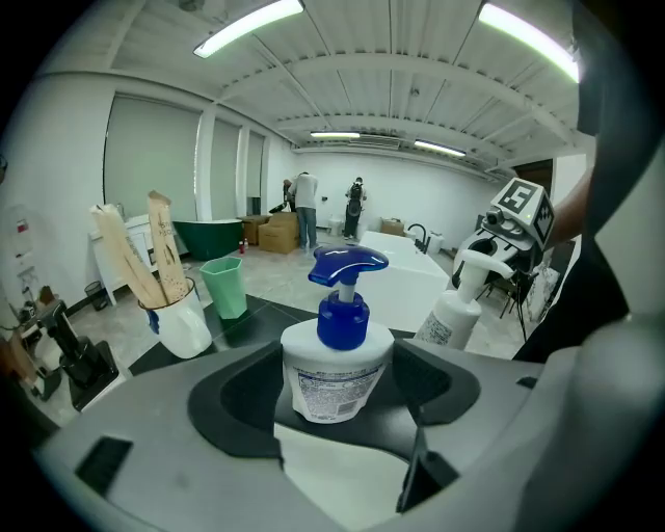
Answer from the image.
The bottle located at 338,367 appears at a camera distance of 7 centimeters.
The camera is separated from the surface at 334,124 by 271 centimeters.
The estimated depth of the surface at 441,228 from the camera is 388 centimeters.
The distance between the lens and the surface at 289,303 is 144 centimeters.
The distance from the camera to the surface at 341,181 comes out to 412 centimeters.
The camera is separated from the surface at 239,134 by 246 centimeters.
